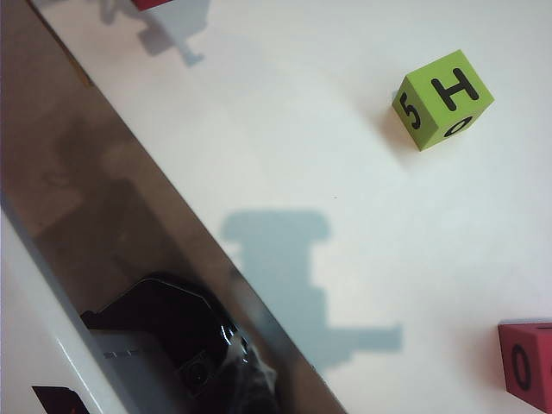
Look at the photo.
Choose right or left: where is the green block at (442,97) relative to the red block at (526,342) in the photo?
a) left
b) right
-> a
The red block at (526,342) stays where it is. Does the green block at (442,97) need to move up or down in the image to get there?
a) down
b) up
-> a
